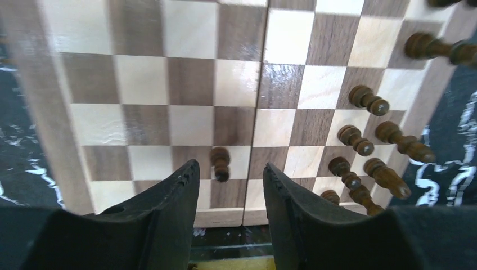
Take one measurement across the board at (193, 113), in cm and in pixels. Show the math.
True span ≈ 28.5 cm
Opposite edges: (31, 113), (431, 113)
Apparent span = 431 − 31 = 400 px
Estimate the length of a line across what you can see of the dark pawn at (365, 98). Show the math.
True span ≈ 2.7 cm
Opposite edges: (351, 91), (388, 110)
Apparent span = √((388 − 351)² + (110 − 91)²) = 42 px
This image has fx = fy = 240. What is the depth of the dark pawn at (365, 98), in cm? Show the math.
Depth = focal length × true span ÷ apparent span = 240 × 2.7 ÷ 42 = 15.4 cm
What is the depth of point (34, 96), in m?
0.15
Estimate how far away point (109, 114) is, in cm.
15.7
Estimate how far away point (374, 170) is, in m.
0.20
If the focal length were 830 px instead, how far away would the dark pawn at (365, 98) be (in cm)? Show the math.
Depth = focal length × true span ÷ apparent span = 830 × 2.7 ÷ 42 = 53.4 cm
